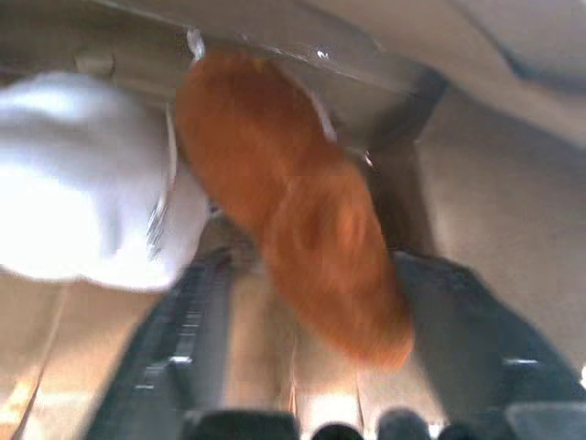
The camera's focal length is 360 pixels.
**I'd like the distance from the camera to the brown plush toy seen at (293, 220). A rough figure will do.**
~10 cm

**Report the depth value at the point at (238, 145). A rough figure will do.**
~11 cm

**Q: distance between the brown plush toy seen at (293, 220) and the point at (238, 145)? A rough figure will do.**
~3 cm

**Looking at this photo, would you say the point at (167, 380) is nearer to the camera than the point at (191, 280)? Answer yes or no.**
Yes

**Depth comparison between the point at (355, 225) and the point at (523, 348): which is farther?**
The point at (355, 225)

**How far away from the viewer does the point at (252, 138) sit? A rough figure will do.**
~11 cm

